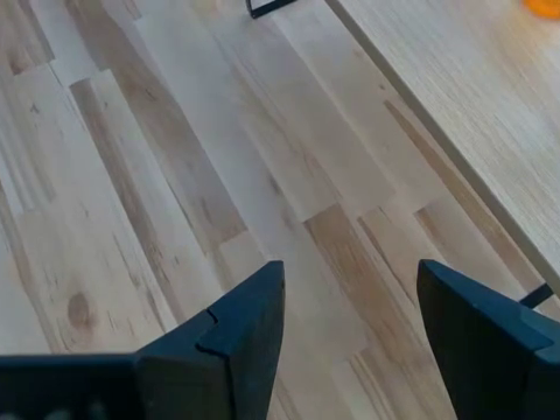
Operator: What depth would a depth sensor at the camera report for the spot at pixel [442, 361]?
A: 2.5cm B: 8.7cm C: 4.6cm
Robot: B
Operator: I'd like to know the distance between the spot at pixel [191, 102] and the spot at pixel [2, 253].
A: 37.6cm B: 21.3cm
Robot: B
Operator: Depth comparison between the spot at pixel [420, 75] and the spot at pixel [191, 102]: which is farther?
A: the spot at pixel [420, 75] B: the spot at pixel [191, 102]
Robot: B
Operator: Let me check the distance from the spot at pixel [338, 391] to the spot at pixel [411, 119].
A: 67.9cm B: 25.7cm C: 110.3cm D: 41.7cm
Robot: B
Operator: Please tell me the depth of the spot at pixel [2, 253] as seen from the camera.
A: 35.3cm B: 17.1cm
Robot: A
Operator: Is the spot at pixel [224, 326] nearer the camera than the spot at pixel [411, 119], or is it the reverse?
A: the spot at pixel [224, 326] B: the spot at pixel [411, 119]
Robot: A
